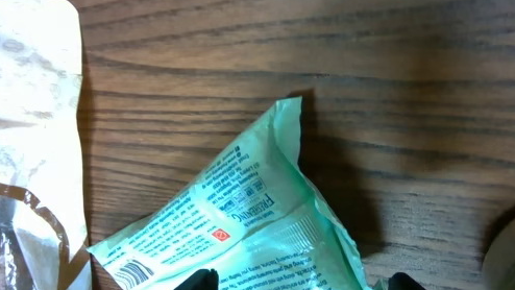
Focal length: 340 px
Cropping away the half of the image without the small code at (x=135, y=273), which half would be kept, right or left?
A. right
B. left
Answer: B
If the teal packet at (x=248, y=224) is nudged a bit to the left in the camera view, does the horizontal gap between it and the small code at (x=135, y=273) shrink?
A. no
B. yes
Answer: B
